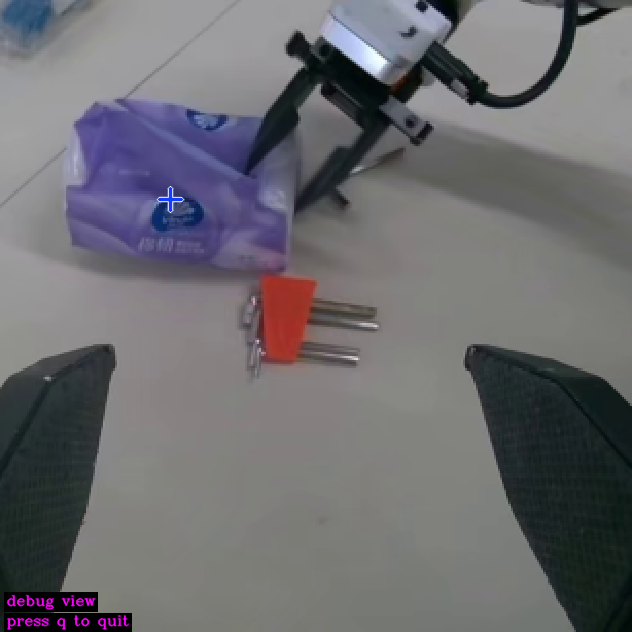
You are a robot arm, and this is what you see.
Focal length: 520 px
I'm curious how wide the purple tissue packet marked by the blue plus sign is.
About 4.7 inches across.
